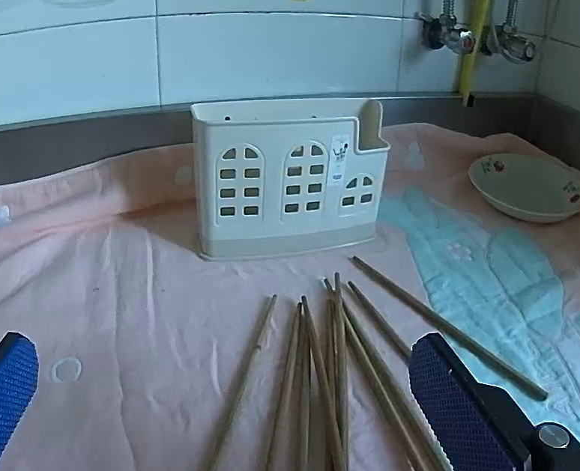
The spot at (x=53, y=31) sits 42.1cm from the camera.
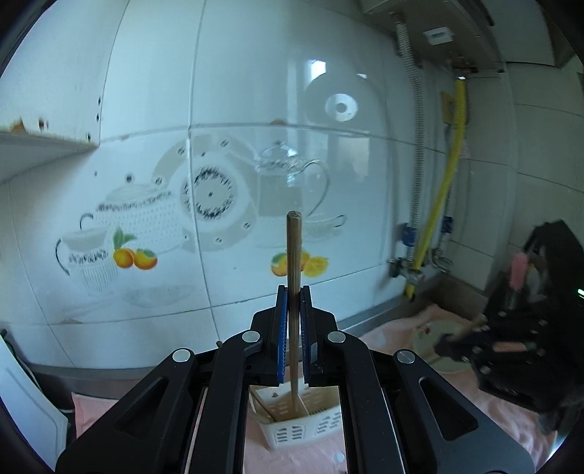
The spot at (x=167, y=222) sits 24.9cm from the camera.
